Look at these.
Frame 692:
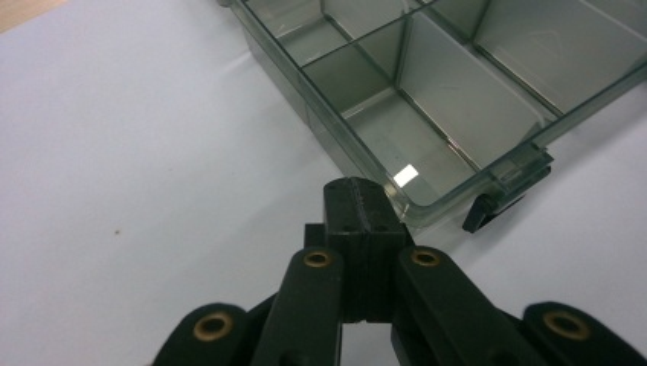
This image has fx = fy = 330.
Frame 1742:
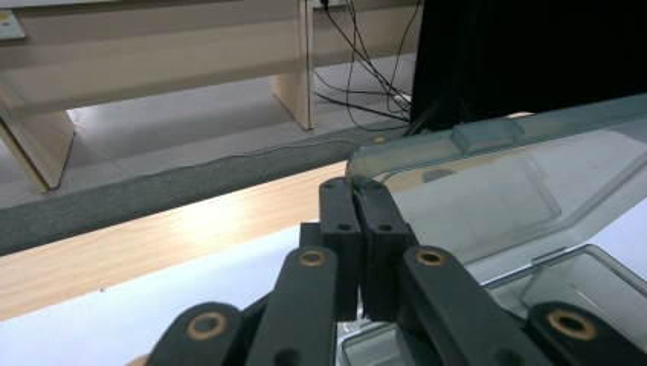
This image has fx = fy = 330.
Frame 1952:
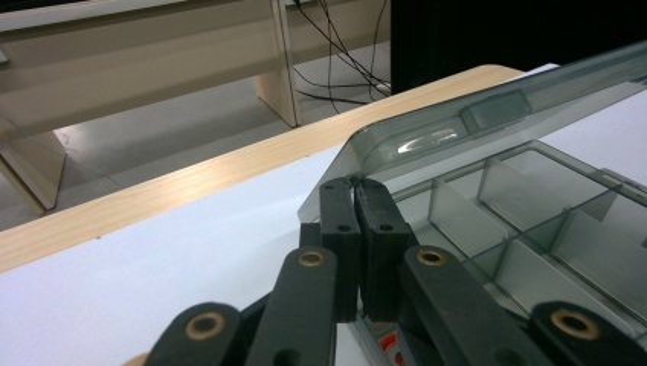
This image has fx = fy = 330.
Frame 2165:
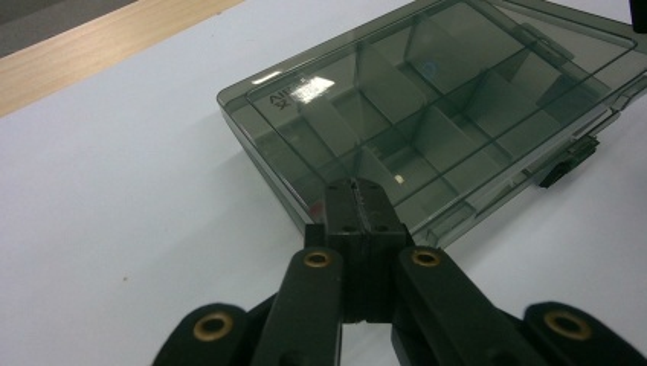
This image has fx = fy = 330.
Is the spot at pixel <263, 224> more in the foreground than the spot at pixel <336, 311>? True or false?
False

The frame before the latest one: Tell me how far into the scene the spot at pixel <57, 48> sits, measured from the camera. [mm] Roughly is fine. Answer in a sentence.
The spot at pixel <57, 48> appears at a camera distance of 1142 millimeters.

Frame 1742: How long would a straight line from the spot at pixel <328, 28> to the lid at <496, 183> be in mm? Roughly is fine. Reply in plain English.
Straight-line distance, the spot at pixel <328, 28> to the lid at <496, 183>: 1499 millimeters.

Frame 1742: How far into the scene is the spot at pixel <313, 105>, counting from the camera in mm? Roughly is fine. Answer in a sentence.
The depth of the spot at pixel <313, 105> is 1718 millimeters.

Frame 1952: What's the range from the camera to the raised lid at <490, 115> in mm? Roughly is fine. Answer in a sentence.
The raised lid at <490, 115> has a depth from the camera of 127 millimeters.

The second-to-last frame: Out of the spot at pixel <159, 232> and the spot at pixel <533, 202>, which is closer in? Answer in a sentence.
Between the spot at pixel <159, 232> and the spot at pixel <533, 202>, the one that comes first in depth is the spot at pixel <533, 202>.

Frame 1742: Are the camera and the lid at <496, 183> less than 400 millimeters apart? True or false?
True

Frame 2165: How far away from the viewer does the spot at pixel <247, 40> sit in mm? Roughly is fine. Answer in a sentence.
Relative to the camera, the spot at pixel <247, 40> sits at a depth of 270 millimeters.

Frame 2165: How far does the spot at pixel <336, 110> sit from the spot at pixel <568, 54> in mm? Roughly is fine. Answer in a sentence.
The segment joining the spot at pixel <568, 54> and the spot at pixel <336, 110> has a length of 153 millimeters.

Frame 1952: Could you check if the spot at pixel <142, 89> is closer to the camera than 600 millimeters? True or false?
False

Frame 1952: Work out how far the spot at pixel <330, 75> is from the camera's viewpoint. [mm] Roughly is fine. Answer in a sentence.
The image puts the spot at pixel <330, 75> at a depth of 2274 millimeters.

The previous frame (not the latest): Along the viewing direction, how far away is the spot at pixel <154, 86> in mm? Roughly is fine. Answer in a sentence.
The depth of the spot at pixel <154, 86> is 1369 millimeters.

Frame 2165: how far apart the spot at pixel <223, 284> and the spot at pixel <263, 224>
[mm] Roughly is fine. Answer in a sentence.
The actual distance between the spot at pixel <223, 284> and the spot at pixel <263, 224> is close to 40 millimeters.

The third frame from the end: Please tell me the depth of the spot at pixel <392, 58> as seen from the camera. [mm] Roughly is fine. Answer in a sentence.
The camera is separated from the spot at pixel <392, 58> by 1948 millimeters.

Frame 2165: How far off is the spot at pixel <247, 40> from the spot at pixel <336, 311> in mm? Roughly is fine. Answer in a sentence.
The estimated distance from the spot at pixel <247, 40> to the spot at pixel <336, 311> is 262 millimeters.

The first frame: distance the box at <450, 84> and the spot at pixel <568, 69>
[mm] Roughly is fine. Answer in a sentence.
The box at <450, 84> and the spot at pixel <568, 69> are 50 millimeters apart.

